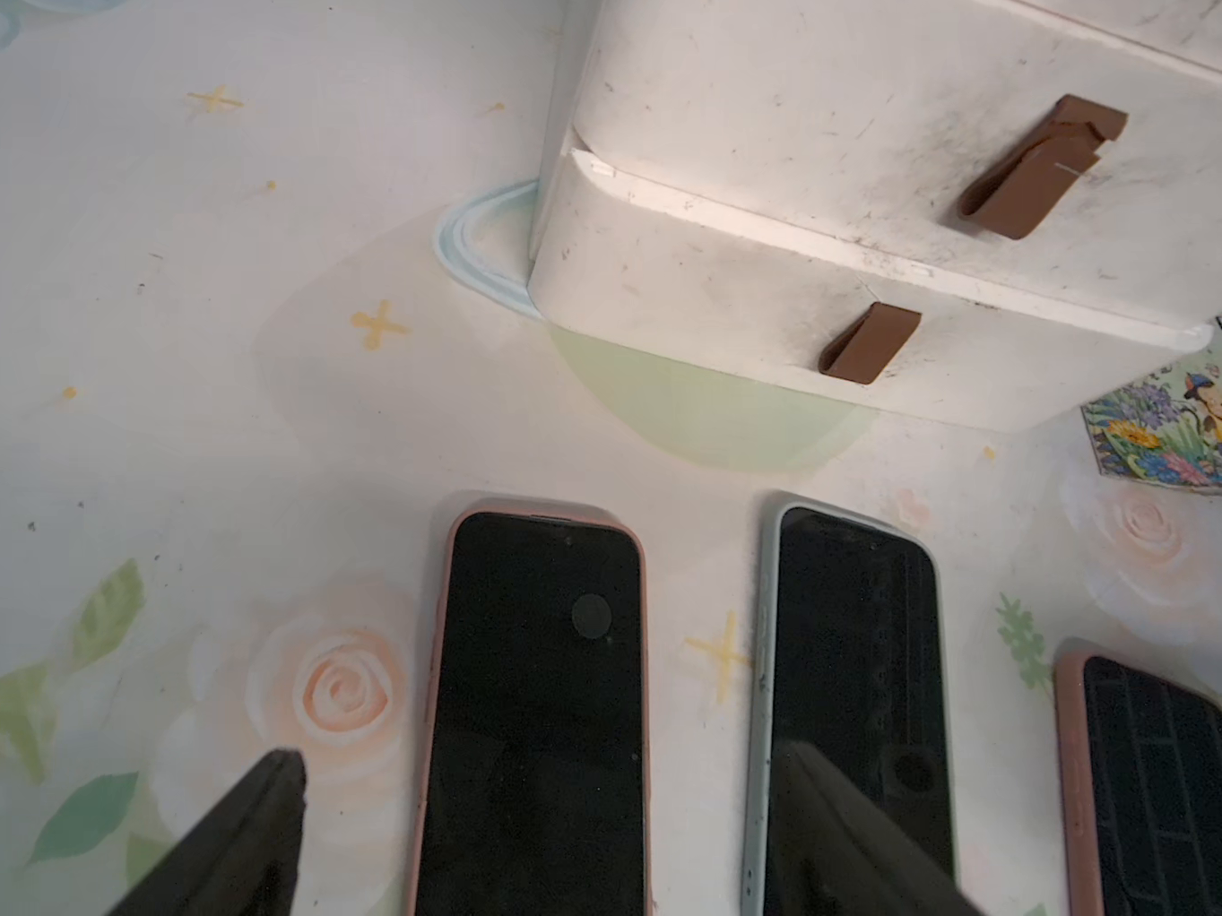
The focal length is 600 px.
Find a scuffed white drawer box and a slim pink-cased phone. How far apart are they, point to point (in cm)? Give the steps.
Scuffed white drawer box: pixel (673, 275), depth: about 23.1 cm
Slim pink-cased phone: pixel (512, 506), depth: about 23.0 cm
Gap in the image plane: about 10.3 cm
Depth gap = 23.1 - 23.0 = 0.1 cm
Distance = sqrt(gap in the image plane^2 + depth gap^2) = sqrt(10.3^2 + 0.1^2) = 10.3 cm
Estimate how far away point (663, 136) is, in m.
0.191
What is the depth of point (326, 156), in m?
0.281
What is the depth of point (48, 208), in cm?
24.1
